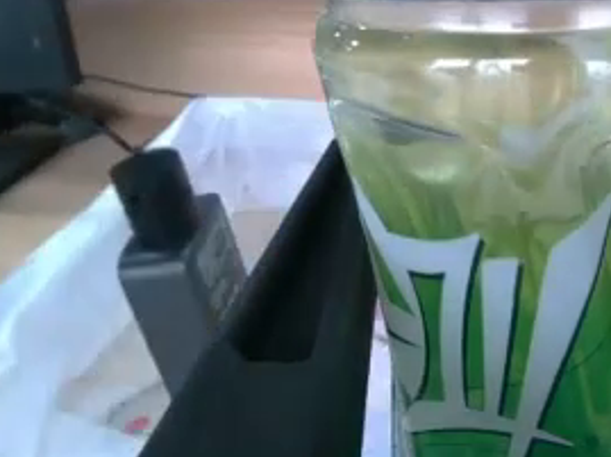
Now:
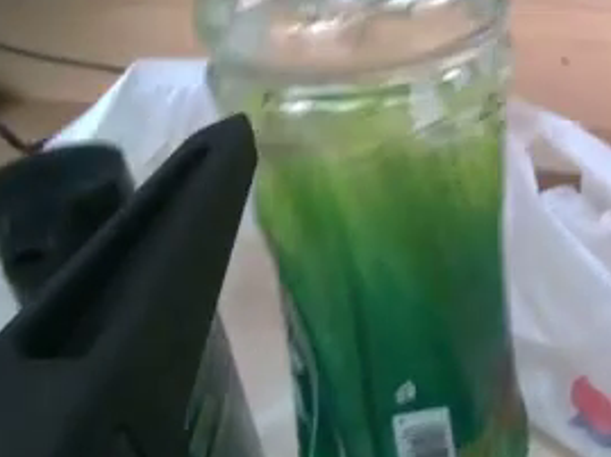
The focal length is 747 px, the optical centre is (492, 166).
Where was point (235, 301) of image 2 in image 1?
[256, 245]
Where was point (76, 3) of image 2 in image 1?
[167, 44]
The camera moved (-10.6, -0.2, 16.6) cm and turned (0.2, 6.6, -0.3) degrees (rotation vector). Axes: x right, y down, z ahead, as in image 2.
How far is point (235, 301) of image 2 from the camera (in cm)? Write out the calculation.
In image 1: (256, 245)
Lens distortion: small
With the camera's turn undone = (256, 245) rotated by (-0.2, -6.6, 0.3) degrees = (157, 250)
Shift in x = 157 - 235 = -78 px
Pixels from centre = 157 - 492 = -335 px
Depth = (focal length * move right - pixels from centre * move ahead) / shift = (747 * (-10.6) - (-335) * 16.6) / (-78) = (-7918.2 - (-5561)) / (-78) = -2357.2 / (-78) = 30.2 cm
